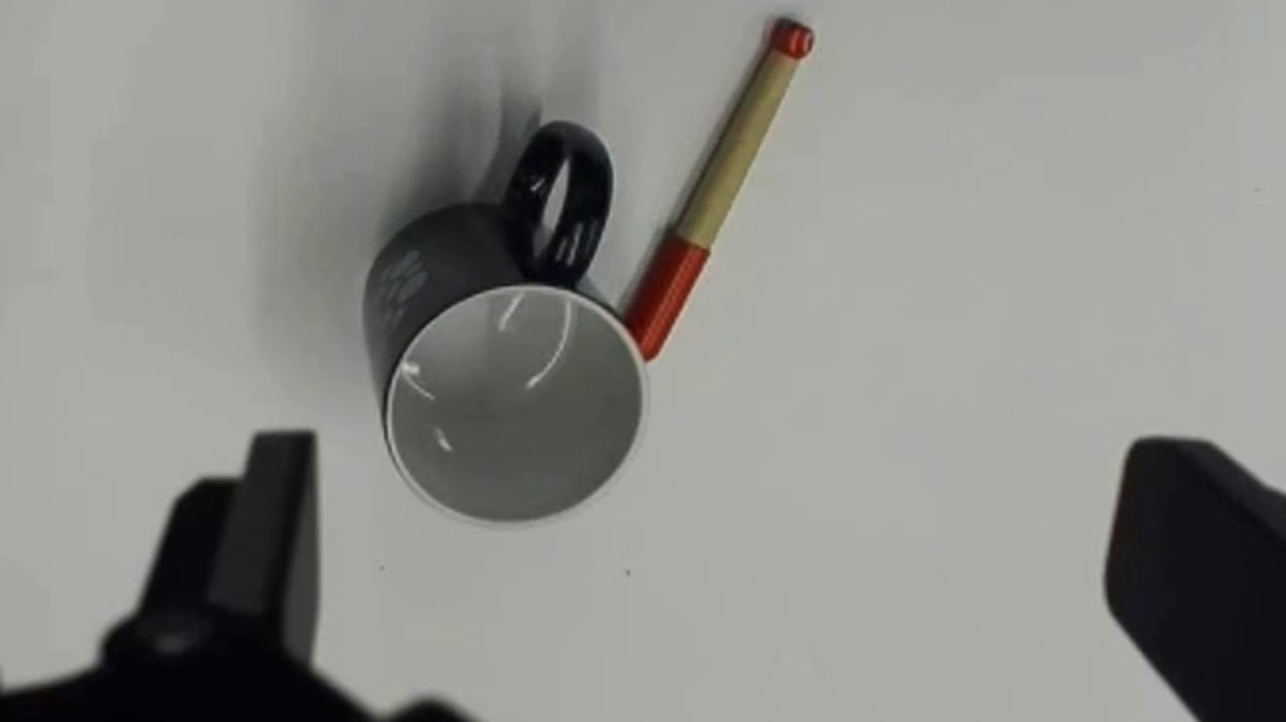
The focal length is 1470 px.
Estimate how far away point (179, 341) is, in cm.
55.1
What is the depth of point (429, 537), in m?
0.584
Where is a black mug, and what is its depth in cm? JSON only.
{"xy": [505, 359], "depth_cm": 53.5}
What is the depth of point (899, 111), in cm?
55.1
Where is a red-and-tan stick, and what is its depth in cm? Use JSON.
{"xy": [683, 253], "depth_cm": 55.0}
